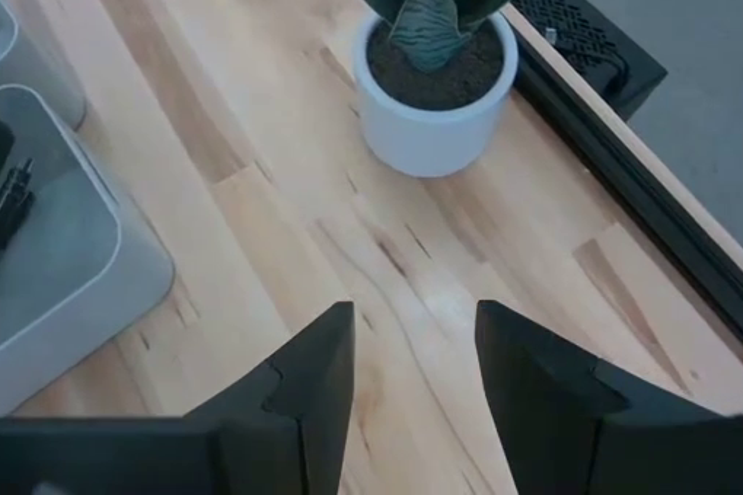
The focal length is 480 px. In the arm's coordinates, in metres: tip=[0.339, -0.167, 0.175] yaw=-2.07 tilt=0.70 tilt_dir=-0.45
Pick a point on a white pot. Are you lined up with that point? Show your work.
White pot: pixel (429, 143)
Going straight down, the gripper lands at: (398, 370)
Error right in the picture ≈ 0.019 m
Error up in the picture ≈ 0.128 m
Picture right, in the arm's axes = (cos(yaw), sin(yaw)) = (cos(-2.07), sin(-2.07)) = (-0.479, -0.878)
Picture up, in the arm's axes = (-sin(yaw), cos(yaw)) = (0.878, -0.479)
Move = error right × picture right + error up × picture up = 0.019 × (-0.479, -0.878) + 0.128 × (0.878, -0.479) = (0.103, -0.078) m
New position = tip + move = (0.339, -0.167) + (0.103, -0.078) = (0.442, -0.245) m
Distance to move = √(0.103² + (-0.078)²) = 0.129 m
Lined up (within 0.02 m)? 0.129 ≥ 0.02, so no
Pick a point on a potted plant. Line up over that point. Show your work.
Potted plant: pixel (434, 38)
Going straight down, the gripper lands at: (398, 370)
Error right in the picture ≈ 0.017 m
Error up in the picture ≈ 0.145 m
Picture right, in the arm's axes = (cos(yaw), sin(yaw)) = (cos(-2.07), sin(-2.07)) = (-0.479, -0.878)
Picture up, in the arm's axes = (-sin(yaw), cos(yaw)) = (0.878, -0.479)
Move = error right × picture right + error up × picture up = 0.017 × (-0.479, -0.878) + 0.145 × (0.878, -0.479) = (0.119, -0.084) m
New position = tip + move = (0.339, -0.167) + (0.119, -0.084) = (0.458, -0.251) m
Distance to move = √(0.119² + (-0.084)²) = 0.146 m
Lined up before moving (within 0.02 m)? 0.146 ≥ 0.02, so no
